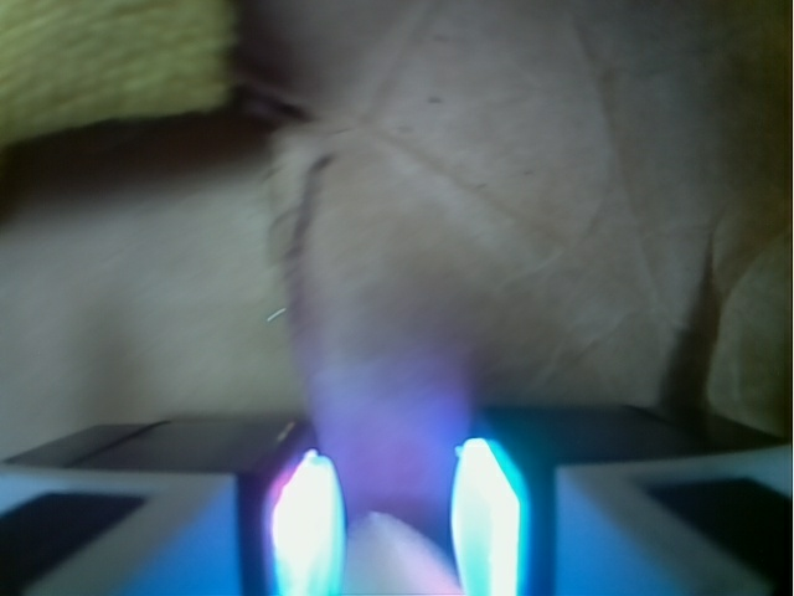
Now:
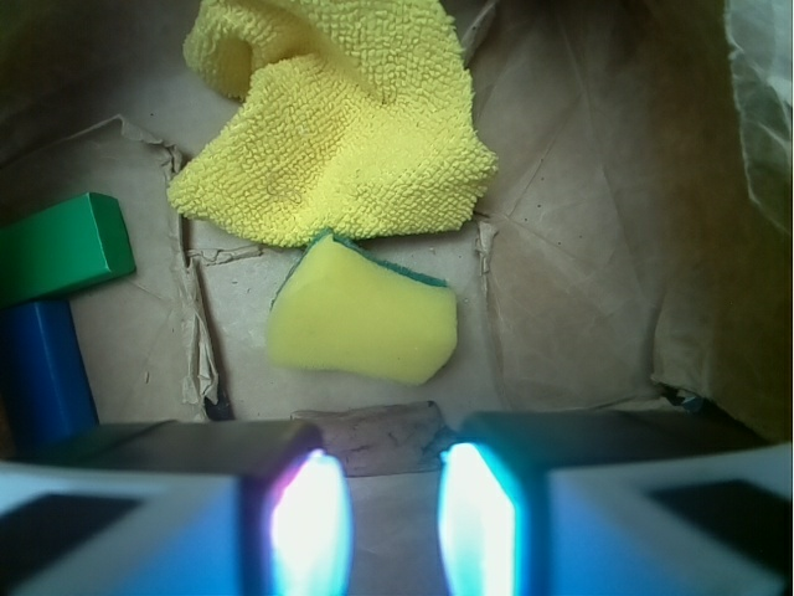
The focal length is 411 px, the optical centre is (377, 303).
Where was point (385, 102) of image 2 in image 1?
out of view
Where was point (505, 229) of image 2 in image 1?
[351, 149]
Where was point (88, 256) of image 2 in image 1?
out of view
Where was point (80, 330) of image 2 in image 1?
out of view
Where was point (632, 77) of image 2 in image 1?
out of view
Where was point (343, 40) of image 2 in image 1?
out of view
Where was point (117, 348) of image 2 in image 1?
out of view
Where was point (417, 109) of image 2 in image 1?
out of view
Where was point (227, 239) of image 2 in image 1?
out of view
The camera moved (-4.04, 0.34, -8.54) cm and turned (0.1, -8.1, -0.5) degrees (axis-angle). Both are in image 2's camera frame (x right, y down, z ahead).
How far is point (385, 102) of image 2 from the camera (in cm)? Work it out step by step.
In image 1: out of view, so can't triangulate
Estimated depth ~ 12.4 cm
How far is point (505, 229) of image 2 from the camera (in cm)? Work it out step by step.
In image 1: (351, 149)
Lens distortion: small
With the camera's turn undone = (351, 149) rotated by (-0.1, 8.1, 0.5) degrees = (411, 150)
Disparity in x = 411 - 505 = -94 px
Pixels from centre = 411 - 377 = 34 px
Depth = (focal length * move right - pixels from centre * move ahead) / disparity = (411 * (-4.04) - 34 * (-8.54)) / (-94) = (-1660.44 - (-290.36)) / (-94) = -1370.08 / (-94) = 14.6 cm
